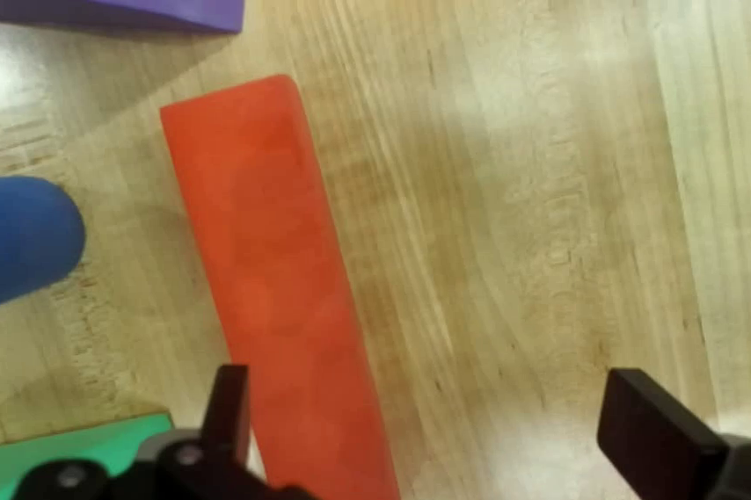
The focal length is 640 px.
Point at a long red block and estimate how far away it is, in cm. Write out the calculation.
Location: (238, 133)
Edges: (227, 340), (353, 305)
Span in pixels = √((353 - 227)² + (340 - 305)²) = 131 px
True span ≈ 3.8 cm
Depth = focal length · true span / span in pixels = 640 · 3.8 / 131 = 18.6 cm
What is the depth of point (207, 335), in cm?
23.1
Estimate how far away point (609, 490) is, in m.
0.229
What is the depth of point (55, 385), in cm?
24.2
